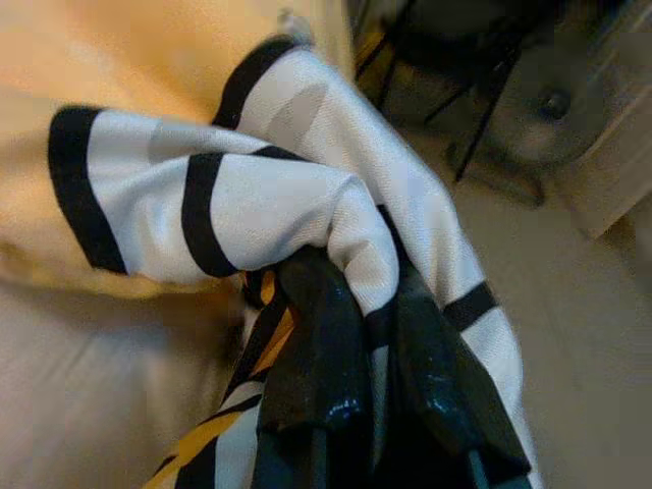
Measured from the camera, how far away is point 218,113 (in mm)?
109

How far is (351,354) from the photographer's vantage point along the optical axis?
0.065 m

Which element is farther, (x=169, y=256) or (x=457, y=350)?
(x=169, y=256)

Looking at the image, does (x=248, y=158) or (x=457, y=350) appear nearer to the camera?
(x=457, y=350)

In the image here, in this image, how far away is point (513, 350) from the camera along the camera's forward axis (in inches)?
3.53

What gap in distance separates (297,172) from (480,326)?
52 mm

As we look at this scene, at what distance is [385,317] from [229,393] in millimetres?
41

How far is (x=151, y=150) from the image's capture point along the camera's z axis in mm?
89

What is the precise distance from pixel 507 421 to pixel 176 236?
0.072m

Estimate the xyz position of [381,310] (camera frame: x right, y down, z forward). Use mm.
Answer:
(9, 12, 74)

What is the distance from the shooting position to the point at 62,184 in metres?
0.087

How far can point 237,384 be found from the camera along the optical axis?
3.54 inches

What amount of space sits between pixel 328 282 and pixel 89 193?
0.054m

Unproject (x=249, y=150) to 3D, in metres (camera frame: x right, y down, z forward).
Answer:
(-0.018, -0.021, 0.093)

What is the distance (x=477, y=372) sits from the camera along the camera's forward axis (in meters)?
0.065

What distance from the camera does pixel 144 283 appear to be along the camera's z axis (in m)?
0.099

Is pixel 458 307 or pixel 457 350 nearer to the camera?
pixel 457 350
